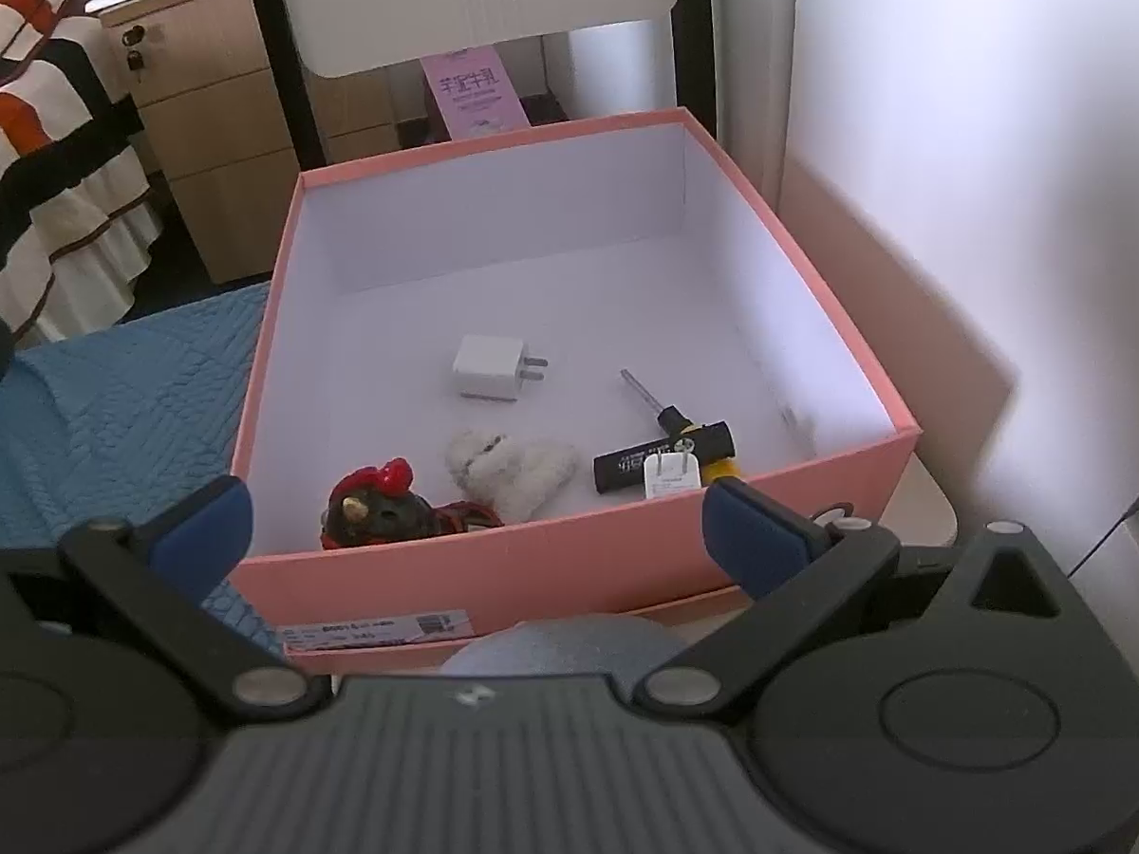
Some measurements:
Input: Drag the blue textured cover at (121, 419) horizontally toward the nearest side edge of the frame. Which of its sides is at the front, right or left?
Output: Left.
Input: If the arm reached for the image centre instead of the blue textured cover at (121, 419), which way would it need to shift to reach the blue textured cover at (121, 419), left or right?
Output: Left.
